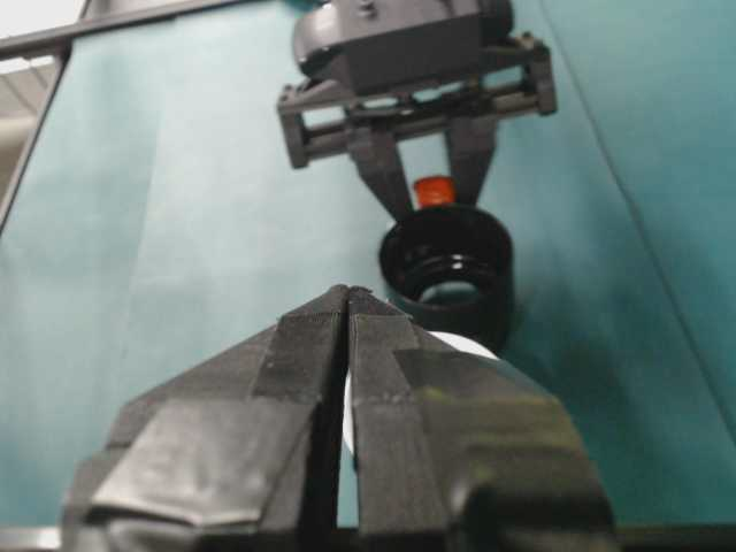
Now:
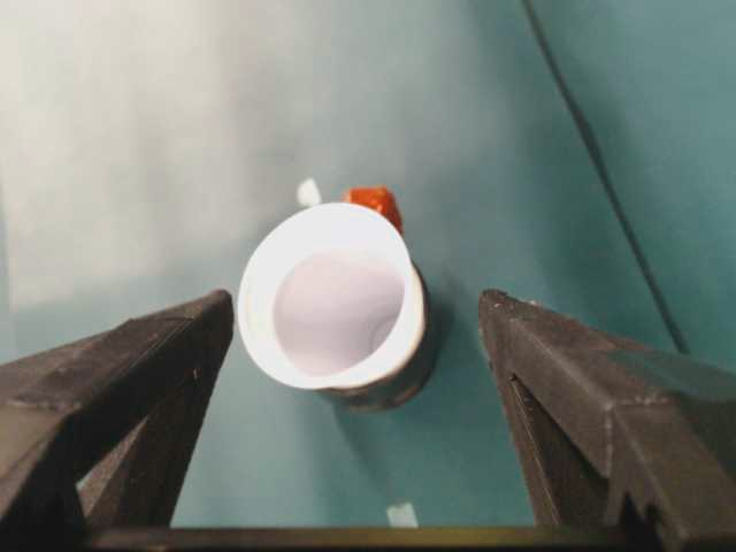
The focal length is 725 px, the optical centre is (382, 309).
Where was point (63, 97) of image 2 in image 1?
[213, 150]
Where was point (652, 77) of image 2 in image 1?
[691, 176]
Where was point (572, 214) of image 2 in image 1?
[614, 261]
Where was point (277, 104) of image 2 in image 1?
hidden
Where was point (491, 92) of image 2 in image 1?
[556, 175]
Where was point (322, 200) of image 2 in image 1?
hidden
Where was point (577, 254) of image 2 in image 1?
[616, 289]
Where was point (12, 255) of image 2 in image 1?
[142, 248]
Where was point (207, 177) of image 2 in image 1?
[315, 210]
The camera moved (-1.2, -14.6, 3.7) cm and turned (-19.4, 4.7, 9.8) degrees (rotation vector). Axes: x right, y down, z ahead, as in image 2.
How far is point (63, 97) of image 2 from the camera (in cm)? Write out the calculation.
In image 1: (213, 150)
Lens distortion: small
Without the rotation = (213, 150) rotated by (19.4, -4.7, -9.8) degrees = (67, -103)
Shift in y = -103 - 97 = -200 px
Pixels from centre = -103 - 309 = -412 px
Depth = (focal length * move down - pixels from centre * move ahead) / shift = (725 * (-14.6) - (-412) * 3.7) / (-200) = (-10585 - (-1524.4)) / (-200) = -9060.6 / (-200) = 45.3 cm
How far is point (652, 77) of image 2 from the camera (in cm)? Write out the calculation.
In image 1: (691, 176)
Lens distortion: small
Without the rotation = (691, 176) rotated by (19.4, -4.7, -9.8) degrees = (609, -151)
Shift in y = -151 - 77 = -228 px
Pixels from centre = -151 - 309 = -460 px
Depth = (focal length * move down - pixels from centre * move ahead) / shift = (725 * (-14.6) - (-460) * 3.7) / (-228) = (-10585 - (-1702)) / (-228) = -8883 / (-228) = 39.0 cm
